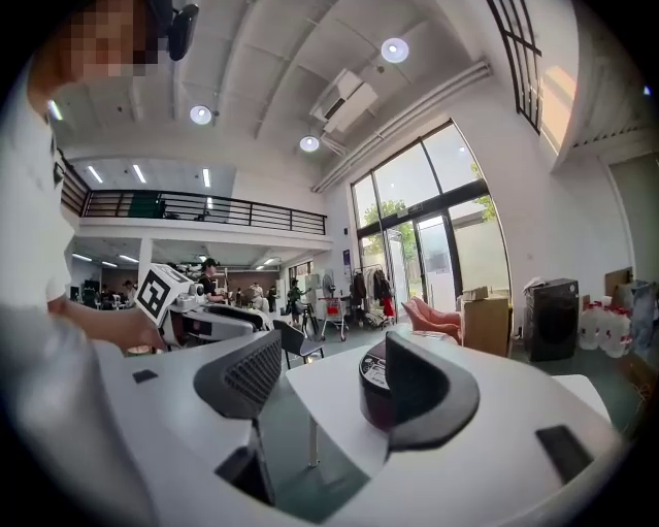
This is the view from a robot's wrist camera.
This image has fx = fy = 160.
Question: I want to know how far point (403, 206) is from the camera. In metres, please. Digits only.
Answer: 3.60

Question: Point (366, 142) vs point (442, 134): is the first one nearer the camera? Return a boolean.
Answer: false

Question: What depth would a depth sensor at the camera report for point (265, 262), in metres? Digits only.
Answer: 6.29

